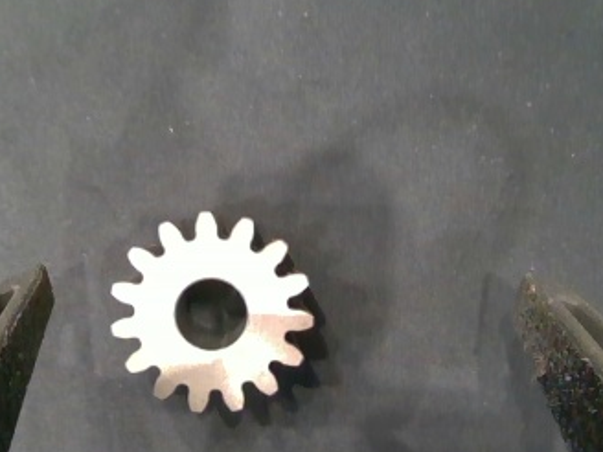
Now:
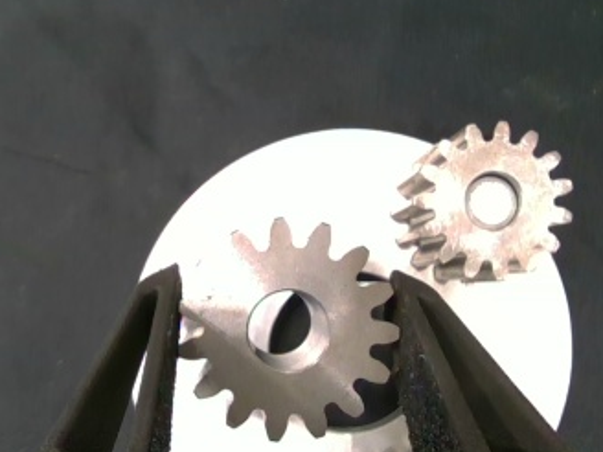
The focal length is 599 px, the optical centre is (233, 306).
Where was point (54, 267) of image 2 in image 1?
out of view
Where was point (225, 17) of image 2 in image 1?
out of view
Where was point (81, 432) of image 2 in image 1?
on the gripper
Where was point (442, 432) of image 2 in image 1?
on the gripper
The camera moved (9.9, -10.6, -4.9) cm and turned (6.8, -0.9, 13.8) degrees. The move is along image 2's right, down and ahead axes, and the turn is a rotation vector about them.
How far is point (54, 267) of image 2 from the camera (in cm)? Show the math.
In image 1: out of view, so can't triangulate
Estimated depth ~ 19.2 cm
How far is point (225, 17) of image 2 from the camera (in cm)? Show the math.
In image 1: out of view, so can't triangulate
Estimated depth ~ 19.1 cm
